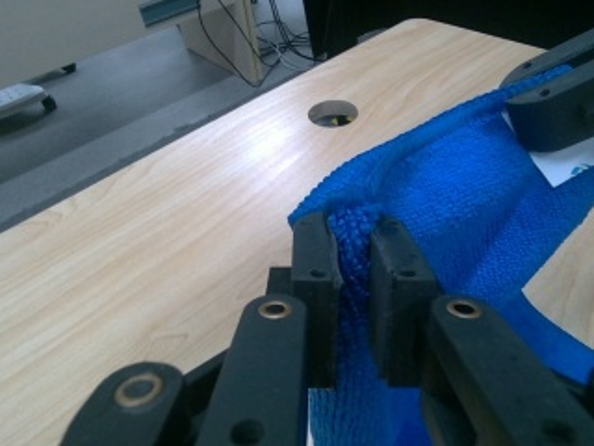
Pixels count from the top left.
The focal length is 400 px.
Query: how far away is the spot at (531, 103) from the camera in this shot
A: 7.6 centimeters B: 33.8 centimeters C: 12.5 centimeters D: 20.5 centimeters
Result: C
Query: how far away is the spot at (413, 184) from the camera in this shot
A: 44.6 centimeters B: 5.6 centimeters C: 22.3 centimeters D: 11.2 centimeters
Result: D
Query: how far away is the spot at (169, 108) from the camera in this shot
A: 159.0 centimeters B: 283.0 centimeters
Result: A
